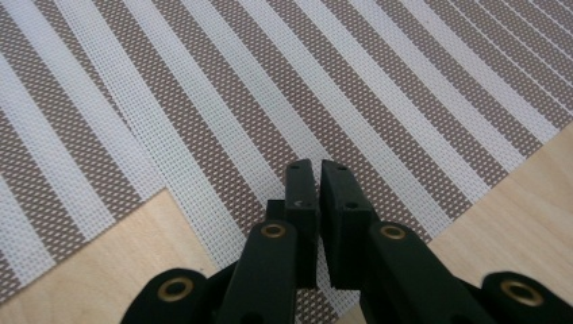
How much distance separates the camera from the spot at [218, 115] (cm)? A rough figure will do. Just the number.
12

Estimate depth: the spot at [457, 128]. I need it in cm. A rough figure will do. Just the number.
13

distance from camera to the spot at [312, 84] (cm)? A rough figure will do. Just the number.
13

